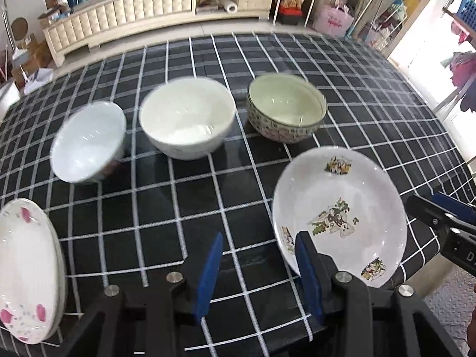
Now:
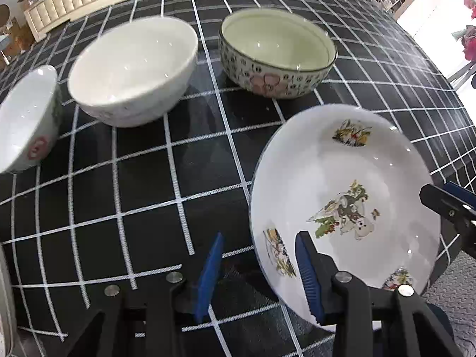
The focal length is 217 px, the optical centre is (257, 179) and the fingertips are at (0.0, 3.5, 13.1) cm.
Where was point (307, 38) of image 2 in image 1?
[307, 96]
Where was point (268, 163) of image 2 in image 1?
[282, 186]
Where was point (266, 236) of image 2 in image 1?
[281, 230]
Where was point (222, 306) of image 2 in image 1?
[249, 281]
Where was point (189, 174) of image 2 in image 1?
[227, 193]
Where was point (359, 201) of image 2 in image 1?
[343, 212]
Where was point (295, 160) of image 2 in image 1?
[299, 184]
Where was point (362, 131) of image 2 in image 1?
[345, 163]
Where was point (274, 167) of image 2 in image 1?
[285, 189]
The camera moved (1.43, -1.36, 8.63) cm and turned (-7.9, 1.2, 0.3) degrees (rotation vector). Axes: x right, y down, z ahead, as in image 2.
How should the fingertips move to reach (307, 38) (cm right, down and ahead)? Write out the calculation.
Match in image 1: (307, 96)
Lens distortion: too large to triangulate
Estimated depth ≈ 18.2 cm
Right of the camera ≈ 5.1 cm
Down from the camera ≈ -14.2 cm
Offset = (right, down, depth) - fingertips = (5.1, -14.2, 18.2) - (0.0, 3.5, 13.1) = (5.1, -17.7, 5.1) cm
Between the fingers? no
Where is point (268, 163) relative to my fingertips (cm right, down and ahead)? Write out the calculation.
Match in image 1: (282, 186)
Lens distortion: small
Without the rotation = (282, 186) rotated by (7.9, -1.2, -0.3) degrees = (277, 156)
Parallax in x = 277 - 268 = 9 px, too small to triangulate
Estimated depth ≈ 13.9 cm
Right of the camera = (x - centre x) · depth / focal length = (268 - 257) · 13.9 / 217 = 0.7 cm
Down from the camera = (y - centre y) · depth / focal length = (163 - 179) · 13.9 / 217 = -1.0 cm
Offset = (right, down, depth) - fingertips = (0.7, -1.0, 13.9) - (0.0, 3.5, 13.1) = (0.7, -4.5, 0.8) cm
Between the fingers? no
